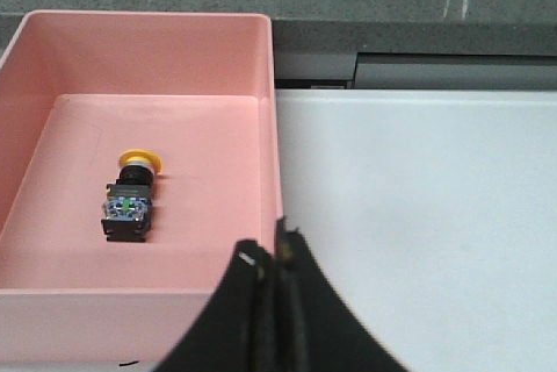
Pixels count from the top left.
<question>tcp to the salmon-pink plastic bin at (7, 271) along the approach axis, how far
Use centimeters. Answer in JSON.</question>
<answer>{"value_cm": 28.6}</answer>
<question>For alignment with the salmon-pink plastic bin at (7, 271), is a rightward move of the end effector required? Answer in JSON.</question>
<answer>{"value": false}</answer>
